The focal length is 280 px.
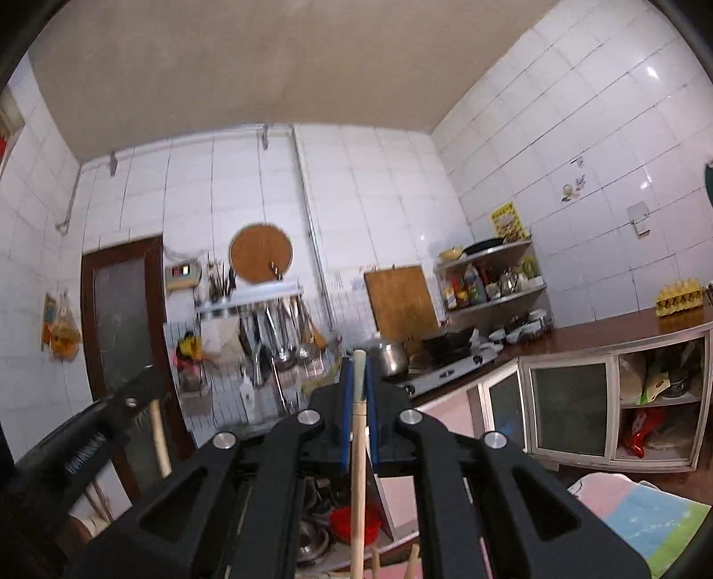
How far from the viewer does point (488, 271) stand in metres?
1.78

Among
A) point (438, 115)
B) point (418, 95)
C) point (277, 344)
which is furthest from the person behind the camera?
point (438, 115)

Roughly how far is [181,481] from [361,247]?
173.9cm

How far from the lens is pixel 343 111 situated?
1.79m

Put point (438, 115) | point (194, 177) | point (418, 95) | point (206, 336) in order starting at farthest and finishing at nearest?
point (438, 115) → point (418, 95) → point (194, 177) → point (206, 336)

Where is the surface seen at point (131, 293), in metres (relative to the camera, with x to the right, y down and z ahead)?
(-1.319, 0.008, 1.197)

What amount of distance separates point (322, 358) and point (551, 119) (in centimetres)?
210.7

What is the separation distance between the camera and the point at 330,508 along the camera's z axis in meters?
1.00

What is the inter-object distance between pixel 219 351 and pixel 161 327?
0.43m

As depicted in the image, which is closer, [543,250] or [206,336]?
[206,336]

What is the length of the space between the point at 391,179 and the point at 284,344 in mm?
1453

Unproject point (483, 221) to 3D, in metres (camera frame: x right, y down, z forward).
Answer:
(1.018, -0.572, 2.003)

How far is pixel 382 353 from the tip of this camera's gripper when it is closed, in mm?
1101

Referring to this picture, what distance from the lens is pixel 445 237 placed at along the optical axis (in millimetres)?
2037

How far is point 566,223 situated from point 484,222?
74.1cm

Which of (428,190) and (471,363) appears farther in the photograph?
(428,190)

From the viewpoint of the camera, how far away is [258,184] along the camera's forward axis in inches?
63.01

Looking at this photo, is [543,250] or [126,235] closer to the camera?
[126,235]

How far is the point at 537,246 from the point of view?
158.4cm

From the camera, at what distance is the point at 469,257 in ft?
5.66

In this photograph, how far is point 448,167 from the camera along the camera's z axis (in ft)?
7.29

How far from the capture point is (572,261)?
1.34 meters

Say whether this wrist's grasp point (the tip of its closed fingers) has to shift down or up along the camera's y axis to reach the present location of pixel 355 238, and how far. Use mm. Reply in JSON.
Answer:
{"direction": "up", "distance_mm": 381}

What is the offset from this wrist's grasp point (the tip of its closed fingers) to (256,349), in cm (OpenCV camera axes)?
(-51.7, 25.6, 119.2)

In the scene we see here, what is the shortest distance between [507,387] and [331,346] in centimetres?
96.9

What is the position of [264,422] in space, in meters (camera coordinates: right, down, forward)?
(-0.470, 0.654, 1.213)

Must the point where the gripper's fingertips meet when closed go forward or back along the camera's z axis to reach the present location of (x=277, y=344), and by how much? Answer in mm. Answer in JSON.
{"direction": "forward", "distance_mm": 1209}
